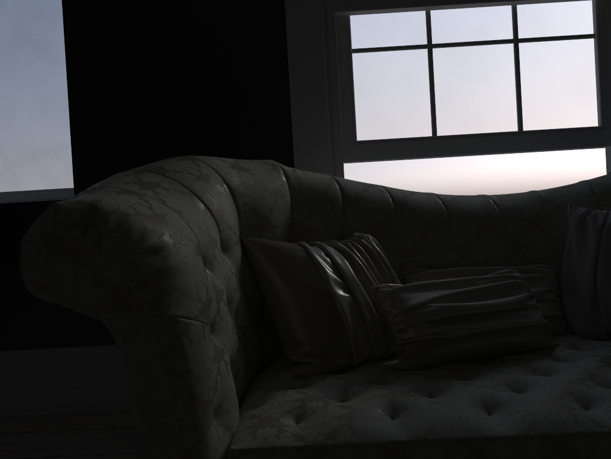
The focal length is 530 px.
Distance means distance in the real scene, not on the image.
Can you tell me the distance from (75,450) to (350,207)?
151cm

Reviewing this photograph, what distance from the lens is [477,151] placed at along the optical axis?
8.58 ft

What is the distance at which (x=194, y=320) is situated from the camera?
1.09m

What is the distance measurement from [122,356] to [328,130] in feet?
5.70

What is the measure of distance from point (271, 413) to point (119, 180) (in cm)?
69

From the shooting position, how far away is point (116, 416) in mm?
2582

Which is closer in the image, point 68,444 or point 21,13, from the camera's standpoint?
point 68,444

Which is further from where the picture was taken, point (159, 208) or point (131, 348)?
point (159, 208)

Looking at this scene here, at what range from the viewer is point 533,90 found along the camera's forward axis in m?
2.64

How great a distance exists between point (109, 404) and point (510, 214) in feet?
6.90

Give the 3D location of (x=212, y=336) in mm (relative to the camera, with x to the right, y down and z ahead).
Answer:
(-215, 222, 1224)

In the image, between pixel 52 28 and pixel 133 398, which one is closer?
pixel 133 398

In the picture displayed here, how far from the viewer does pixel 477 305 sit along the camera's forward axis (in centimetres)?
150

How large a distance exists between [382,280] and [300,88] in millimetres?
1217

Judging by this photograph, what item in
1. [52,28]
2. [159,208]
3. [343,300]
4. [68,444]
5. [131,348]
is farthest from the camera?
[52,28]

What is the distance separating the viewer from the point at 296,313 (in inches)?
60.3

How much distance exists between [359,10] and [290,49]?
1.27 feet

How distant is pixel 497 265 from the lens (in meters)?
1.96

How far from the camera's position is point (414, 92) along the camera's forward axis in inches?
104

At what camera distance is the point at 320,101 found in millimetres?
2541

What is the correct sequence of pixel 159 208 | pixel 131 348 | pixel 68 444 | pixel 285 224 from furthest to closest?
pixel 68 444 > pixel 285 224 > pixel 159 208 > pixel 131 348

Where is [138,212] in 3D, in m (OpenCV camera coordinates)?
(-0.35, -0.06, 1.10)

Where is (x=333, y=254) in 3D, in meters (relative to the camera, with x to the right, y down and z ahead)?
(0.09, 0.04, 1.68)
